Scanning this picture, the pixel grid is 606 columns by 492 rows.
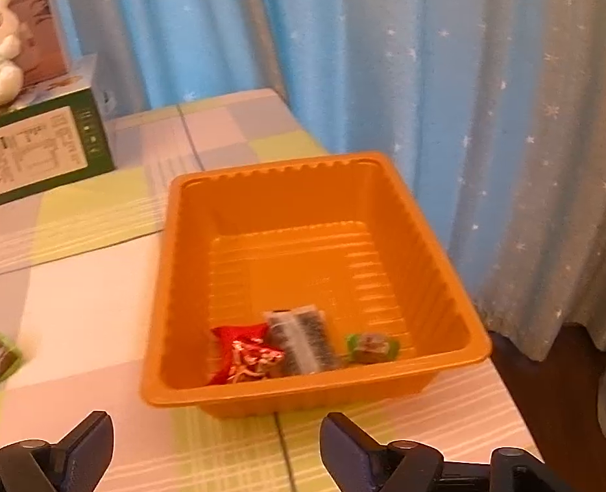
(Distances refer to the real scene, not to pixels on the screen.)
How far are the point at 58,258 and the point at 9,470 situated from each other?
464 millimetres

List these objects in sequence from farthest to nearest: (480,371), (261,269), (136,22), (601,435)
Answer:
(601,435), (136,22), (261,269), (480,371)

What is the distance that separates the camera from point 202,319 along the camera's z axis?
15.07 inches

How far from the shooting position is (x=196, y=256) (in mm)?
424

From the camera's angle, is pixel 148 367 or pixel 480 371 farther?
pixel 480 371

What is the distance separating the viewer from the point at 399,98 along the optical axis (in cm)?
89.4

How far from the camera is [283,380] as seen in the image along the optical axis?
0.27 m

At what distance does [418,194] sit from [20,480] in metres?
1.05

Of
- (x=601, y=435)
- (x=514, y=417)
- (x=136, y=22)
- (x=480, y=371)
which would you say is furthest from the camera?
(x=601, y=435)

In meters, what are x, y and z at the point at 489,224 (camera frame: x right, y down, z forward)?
(0.458, -0.061, 1.133)

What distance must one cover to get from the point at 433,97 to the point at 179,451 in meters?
0.83

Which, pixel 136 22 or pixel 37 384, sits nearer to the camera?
pixel 37 384

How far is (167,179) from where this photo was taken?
1.955 feet

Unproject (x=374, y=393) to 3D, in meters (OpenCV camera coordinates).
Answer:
(0.050, 0.098, 0.316)

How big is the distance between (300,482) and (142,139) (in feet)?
1.94

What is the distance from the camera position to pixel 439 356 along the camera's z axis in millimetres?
278

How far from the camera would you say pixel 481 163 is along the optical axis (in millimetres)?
1037

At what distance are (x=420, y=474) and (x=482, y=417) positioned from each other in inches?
10.47

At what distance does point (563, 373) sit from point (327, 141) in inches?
36.44

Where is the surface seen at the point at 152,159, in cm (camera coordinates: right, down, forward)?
(-20.4, -12.3, 64.7)

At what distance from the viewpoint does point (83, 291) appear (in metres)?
0.44

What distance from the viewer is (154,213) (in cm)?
53.8

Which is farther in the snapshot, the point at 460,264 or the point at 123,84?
the point at 460,264
